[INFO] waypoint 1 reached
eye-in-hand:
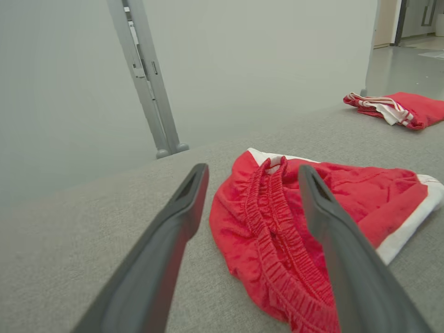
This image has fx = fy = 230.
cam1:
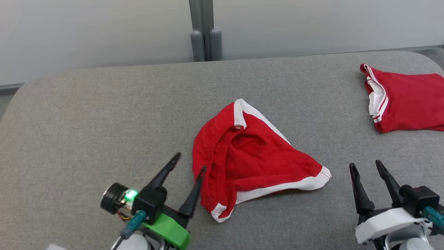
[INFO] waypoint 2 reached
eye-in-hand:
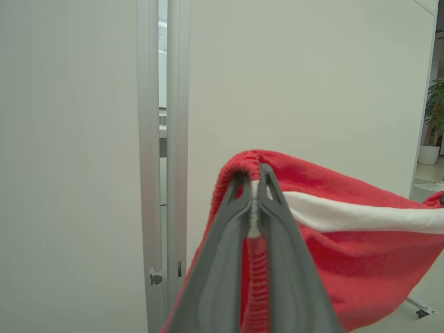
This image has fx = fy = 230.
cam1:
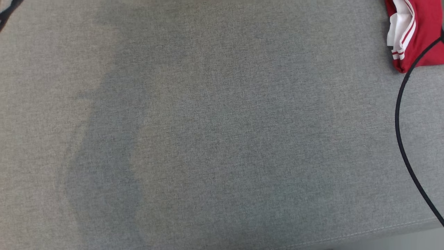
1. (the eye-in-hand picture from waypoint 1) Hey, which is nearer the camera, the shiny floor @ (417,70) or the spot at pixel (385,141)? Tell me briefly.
The spot at pixel (385,141), it seems.
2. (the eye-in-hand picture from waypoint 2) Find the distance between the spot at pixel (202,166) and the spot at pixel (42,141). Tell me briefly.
~243 mm
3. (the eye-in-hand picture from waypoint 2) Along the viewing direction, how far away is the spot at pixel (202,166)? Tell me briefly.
Around 447 mm.
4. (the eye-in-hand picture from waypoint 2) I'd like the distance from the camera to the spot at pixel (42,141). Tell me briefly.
Maybe 340 mm.
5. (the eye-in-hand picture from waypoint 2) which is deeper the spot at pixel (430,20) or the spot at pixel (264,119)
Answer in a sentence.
The spot at pixel (430,20), it's more distant.
